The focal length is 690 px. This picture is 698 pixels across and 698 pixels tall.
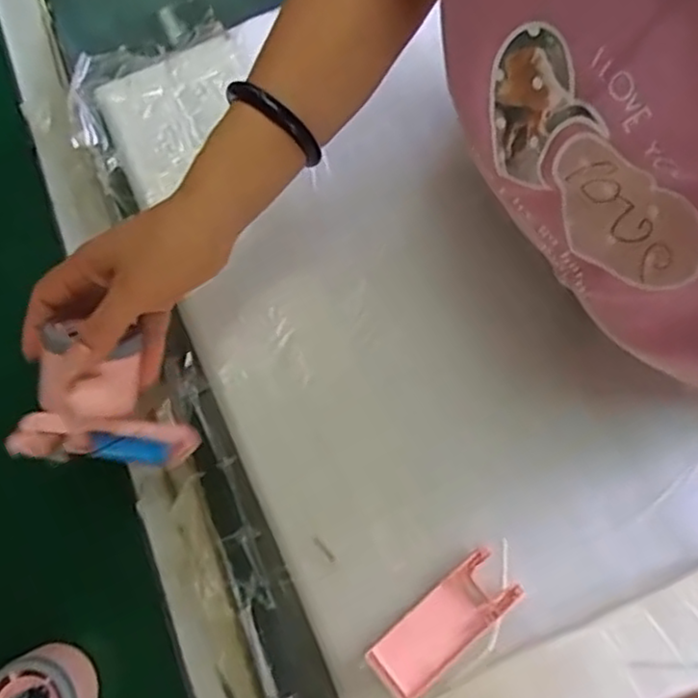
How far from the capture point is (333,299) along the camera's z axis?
51.5 centimetres

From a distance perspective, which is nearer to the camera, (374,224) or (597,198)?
(597,198)

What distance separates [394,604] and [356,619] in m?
0.027

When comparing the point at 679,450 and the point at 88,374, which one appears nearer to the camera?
the point at 88,374

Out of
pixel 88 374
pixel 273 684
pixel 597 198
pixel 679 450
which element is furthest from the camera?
pixel 679 450

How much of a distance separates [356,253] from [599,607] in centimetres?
28.5

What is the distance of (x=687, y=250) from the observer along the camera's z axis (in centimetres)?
28.7

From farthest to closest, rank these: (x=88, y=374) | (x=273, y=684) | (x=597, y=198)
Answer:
1. (x=273, y=684)
2. (x=88, y=374)
3. (x=597, y=198)

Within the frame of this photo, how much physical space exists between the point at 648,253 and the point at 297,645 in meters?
0.324

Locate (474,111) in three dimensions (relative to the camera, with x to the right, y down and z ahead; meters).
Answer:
(0.062, -0.119, 0.346)

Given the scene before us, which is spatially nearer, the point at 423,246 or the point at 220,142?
the point at 220,142

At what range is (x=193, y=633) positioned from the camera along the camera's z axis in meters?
0.462

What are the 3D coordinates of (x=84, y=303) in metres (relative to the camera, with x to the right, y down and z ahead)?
(-0.164, -0.028, 0.412)

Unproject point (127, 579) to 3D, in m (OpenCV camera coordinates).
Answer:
(-0.242, 0.249, 0.752)

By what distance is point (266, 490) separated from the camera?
1.577 feet

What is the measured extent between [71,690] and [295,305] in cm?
28.2

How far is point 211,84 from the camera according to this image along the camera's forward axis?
0.527 metres

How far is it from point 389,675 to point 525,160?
0.322 meters

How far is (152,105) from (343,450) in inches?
11.86

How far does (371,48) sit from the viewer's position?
0.404 meters

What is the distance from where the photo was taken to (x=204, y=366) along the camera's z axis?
1.573ft

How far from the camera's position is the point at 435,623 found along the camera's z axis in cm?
46.6

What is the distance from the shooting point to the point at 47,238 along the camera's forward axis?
0.887m
